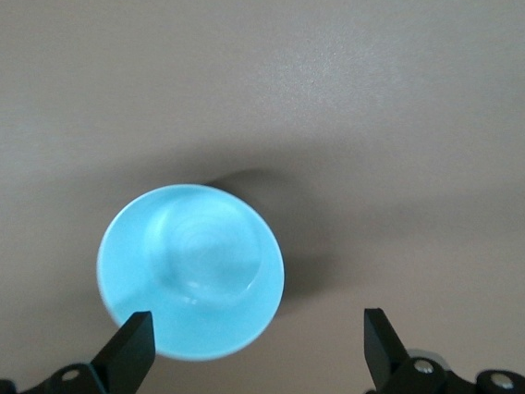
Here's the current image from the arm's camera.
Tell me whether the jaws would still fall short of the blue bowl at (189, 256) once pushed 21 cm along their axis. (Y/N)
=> N.
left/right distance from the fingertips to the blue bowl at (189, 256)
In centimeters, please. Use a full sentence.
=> The side-to-side move that centers the gripper on the blue bowl at (189, 256) is 6.1 cm left.
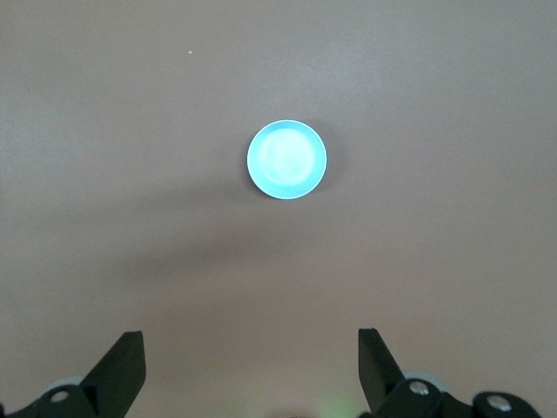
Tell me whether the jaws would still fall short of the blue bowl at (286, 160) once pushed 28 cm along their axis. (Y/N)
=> Y.
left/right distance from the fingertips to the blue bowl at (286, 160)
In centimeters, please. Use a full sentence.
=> The side-to-side move that centers the gripper on the blue bowl at (286, 160) is 3.3 cm right.
